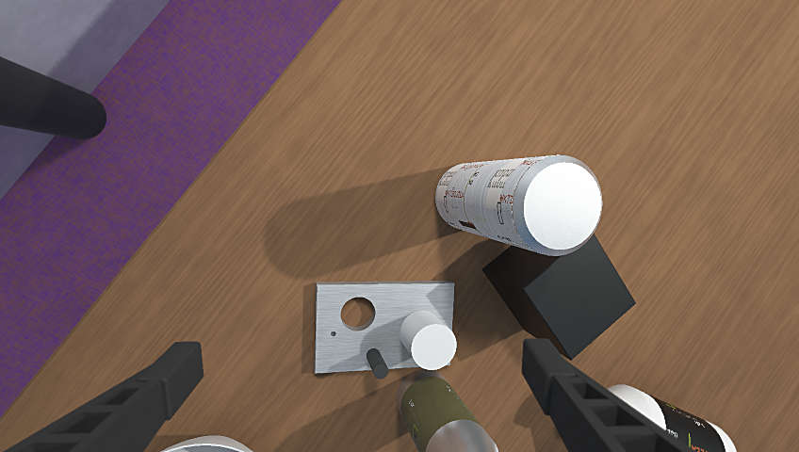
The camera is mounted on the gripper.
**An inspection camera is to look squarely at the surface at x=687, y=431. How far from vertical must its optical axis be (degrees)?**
41

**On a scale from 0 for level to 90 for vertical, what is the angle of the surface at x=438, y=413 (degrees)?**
90

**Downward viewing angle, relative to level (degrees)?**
75

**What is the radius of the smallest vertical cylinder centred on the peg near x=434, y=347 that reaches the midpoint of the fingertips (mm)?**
100

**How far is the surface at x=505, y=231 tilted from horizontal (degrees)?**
90

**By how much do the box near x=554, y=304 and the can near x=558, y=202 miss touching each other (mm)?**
31

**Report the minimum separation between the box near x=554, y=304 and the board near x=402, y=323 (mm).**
28

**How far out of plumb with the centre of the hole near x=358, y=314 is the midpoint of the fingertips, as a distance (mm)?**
54

